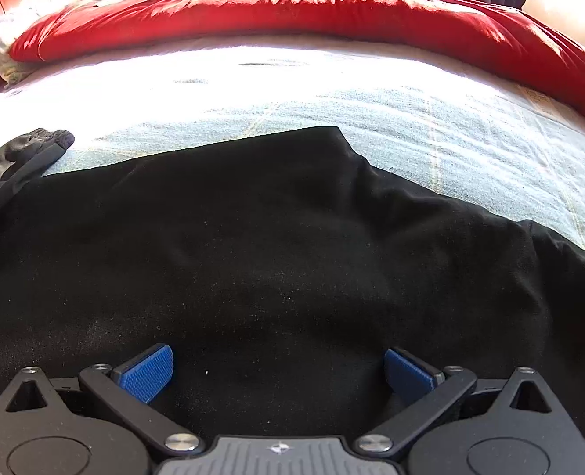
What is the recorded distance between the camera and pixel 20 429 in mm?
43

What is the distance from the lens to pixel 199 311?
155 millimetres

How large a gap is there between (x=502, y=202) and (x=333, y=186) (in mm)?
148

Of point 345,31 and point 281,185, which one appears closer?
point 281,185

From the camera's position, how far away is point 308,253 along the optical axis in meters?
0.177

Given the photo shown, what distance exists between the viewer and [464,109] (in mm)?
346

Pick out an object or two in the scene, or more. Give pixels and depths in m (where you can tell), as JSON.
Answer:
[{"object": "pillow", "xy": [0, 44]}, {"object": "red quilt", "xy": [334, 15], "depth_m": 0.517}, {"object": "bed", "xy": [378, 98], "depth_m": 0.343}, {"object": "black garment", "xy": [269, 243], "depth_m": 0.184}]

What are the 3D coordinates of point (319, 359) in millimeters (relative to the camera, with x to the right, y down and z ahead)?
(13, 54, 139)

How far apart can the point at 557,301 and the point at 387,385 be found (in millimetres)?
122

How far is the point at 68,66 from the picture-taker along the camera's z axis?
2.088 ft

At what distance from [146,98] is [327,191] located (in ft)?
0.997

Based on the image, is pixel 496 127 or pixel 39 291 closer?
pixel 39 291

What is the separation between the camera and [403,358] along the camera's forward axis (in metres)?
0.120

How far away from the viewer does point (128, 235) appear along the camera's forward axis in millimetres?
191

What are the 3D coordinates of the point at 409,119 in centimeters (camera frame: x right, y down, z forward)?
(11.9, -12.3, 30.8)

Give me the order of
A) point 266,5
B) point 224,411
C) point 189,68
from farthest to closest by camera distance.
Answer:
point 266,5
point 189,68
point 224,411

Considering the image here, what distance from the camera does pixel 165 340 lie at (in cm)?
14.5

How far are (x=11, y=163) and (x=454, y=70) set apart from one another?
2.183ft
